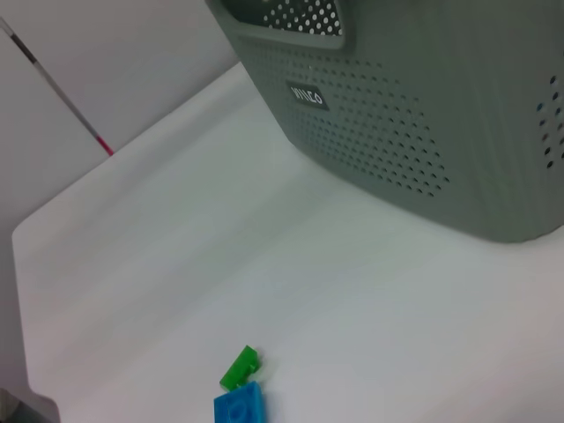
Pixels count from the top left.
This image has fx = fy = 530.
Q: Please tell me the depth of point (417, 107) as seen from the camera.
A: 31.1 cm
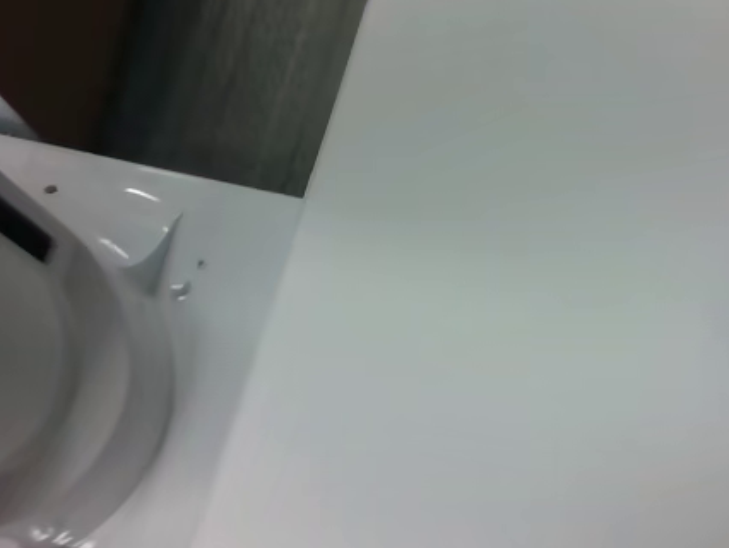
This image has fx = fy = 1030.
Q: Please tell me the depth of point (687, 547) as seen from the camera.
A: 21.0 cm
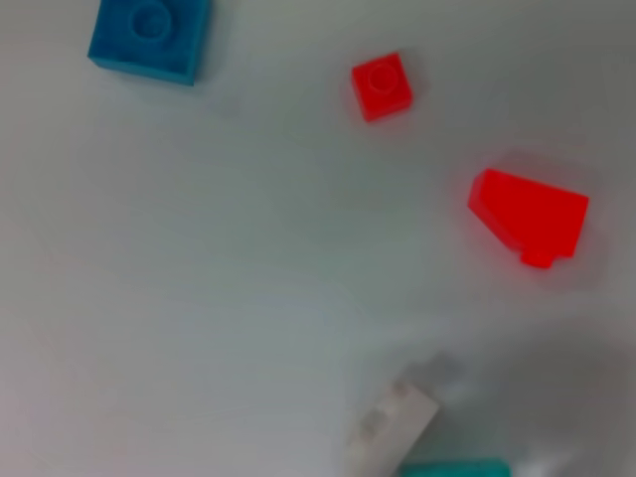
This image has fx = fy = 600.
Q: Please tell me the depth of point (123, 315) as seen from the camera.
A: 19.4 cm
